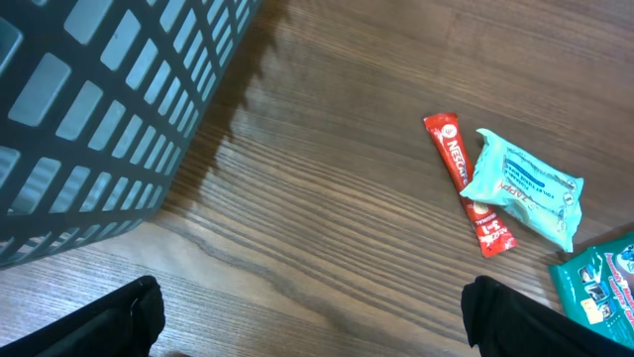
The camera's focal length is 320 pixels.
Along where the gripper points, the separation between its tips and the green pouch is 16.8 centimetres.
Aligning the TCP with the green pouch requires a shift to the right.
